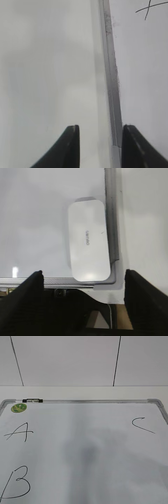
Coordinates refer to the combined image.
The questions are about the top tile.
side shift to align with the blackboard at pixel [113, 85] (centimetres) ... right: 2.6
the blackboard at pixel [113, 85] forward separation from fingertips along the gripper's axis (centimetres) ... 25.8
